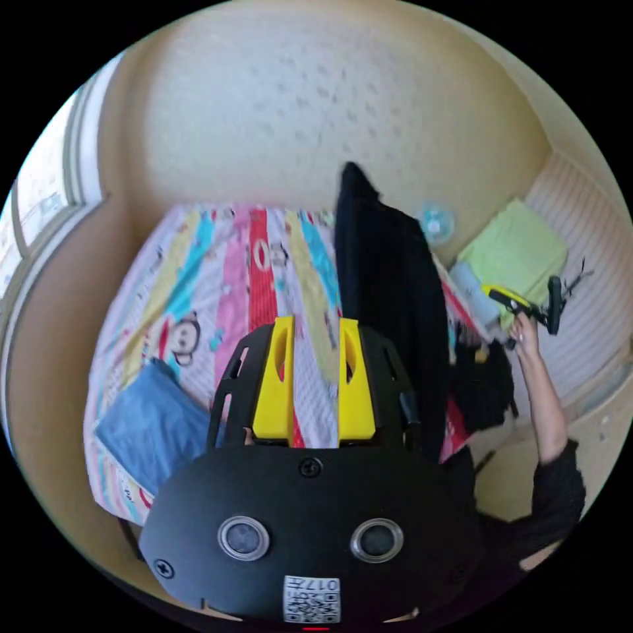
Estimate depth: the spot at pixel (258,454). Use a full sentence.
From the lens, the spot at pixel (258,454) is about 4.8 centimeters away.
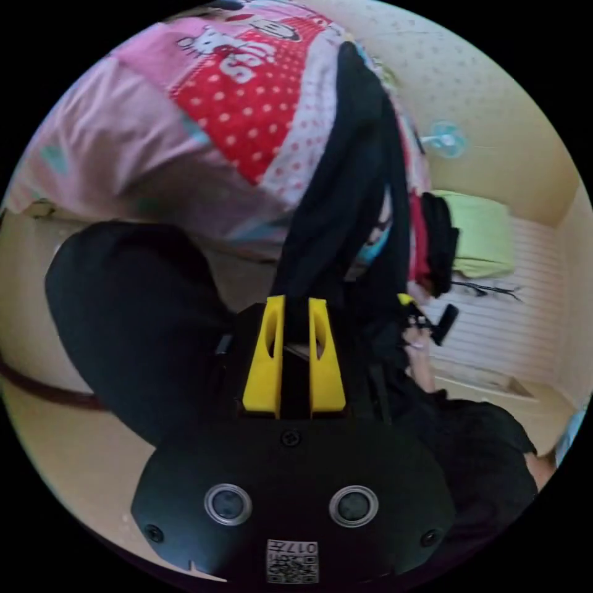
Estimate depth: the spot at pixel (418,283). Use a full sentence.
From the lens, the spot at pixel (418,283) is about 61.6 centimeters away.
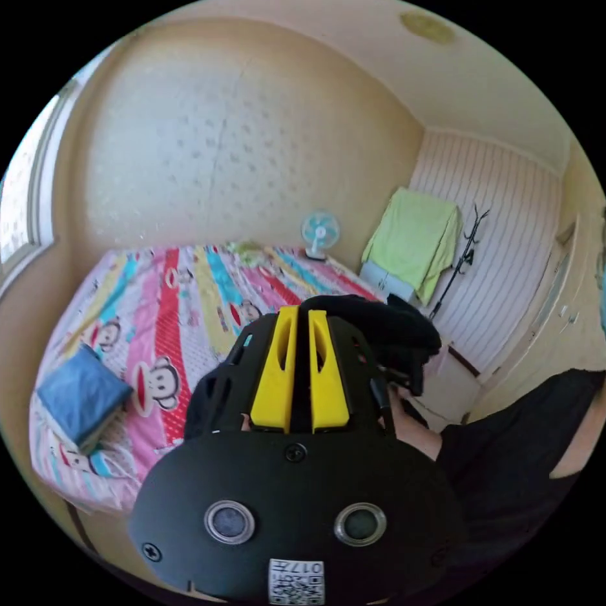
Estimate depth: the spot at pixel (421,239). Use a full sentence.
From the lens, the spot at pixel (421,239) is about 176.4 centimeters away.
